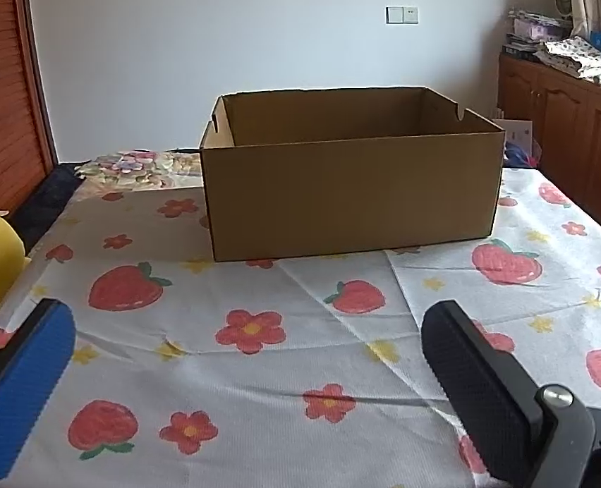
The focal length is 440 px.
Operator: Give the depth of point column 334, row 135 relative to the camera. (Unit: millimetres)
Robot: about 605 mm
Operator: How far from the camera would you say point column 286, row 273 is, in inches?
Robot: about 16.3 in
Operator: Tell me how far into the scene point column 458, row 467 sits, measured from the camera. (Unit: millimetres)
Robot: about 227 mm
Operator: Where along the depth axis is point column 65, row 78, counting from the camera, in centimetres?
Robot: about 187.2 cm
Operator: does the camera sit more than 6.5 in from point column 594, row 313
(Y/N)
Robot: Y
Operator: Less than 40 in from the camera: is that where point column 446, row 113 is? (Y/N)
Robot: Y
